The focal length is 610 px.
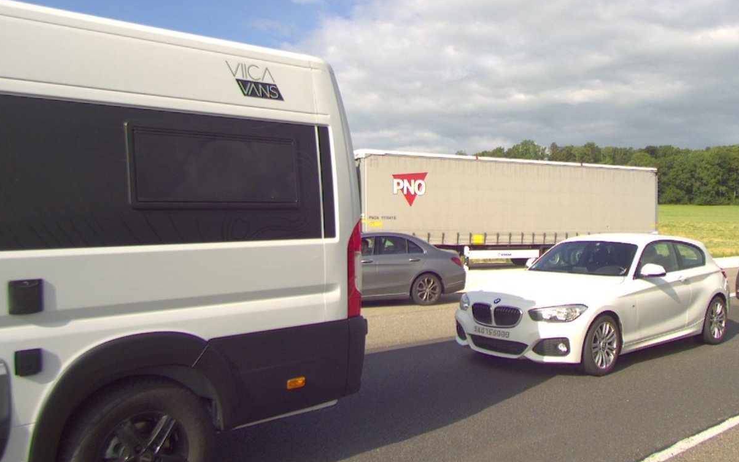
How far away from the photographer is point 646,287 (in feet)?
21.4

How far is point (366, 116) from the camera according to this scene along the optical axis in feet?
12.4

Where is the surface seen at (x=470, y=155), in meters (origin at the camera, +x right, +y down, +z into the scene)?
(3.71, -2.63, 21.96)

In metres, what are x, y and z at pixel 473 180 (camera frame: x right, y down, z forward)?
(3.83, -1.78, 22.03)

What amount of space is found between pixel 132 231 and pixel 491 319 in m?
4.20

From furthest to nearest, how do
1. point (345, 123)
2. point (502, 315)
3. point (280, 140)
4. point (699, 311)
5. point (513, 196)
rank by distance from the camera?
point (513, 196) > point (699, 311) > point (502, 315) > point (345, 123) > point (280, 140)

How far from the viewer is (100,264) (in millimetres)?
2953

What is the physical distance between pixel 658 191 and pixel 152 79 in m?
26.0

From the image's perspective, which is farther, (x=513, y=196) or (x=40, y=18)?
(x=513, y=196)

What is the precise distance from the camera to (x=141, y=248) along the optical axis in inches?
120

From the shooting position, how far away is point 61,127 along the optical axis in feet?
9.43

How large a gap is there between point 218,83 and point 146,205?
77cm

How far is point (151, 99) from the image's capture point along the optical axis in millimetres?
3149

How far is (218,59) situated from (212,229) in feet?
2.98

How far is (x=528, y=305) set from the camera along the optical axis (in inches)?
240

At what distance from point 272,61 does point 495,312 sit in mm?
3721

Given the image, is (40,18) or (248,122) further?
(248,122)

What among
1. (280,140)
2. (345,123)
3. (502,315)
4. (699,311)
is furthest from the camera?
(699,311)

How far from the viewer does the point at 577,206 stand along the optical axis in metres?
23.8

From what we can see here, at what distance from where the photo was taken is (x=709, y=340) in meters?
7.65

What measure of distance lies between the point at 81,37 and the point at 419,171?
18517 millimetres

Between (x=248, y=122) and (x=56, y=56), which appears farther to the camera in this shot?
(x=248, y=122)

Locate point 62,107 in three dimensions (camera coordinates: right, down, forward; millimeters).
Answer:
(-1384, -541, 2862)
